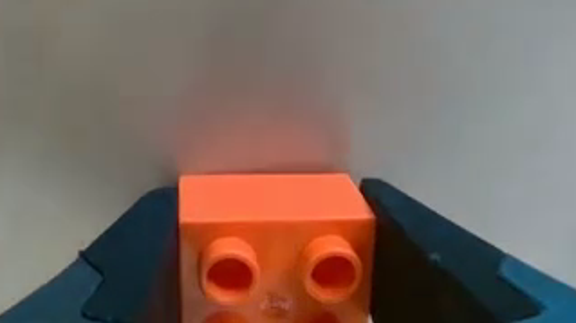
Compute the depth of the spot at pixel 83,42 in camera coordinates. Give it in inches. around 4 inches
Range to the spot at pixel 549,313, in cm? around 7 centimeters
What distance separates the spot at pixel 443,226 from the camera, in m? around 0.09 meters
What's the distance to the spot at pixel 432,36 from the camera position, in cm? around 10 centimeters
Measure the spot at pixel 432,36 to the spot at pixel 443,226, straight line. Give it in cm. around 3 centimeters
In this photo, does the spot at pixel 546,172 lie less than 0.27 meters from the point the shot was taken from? yes
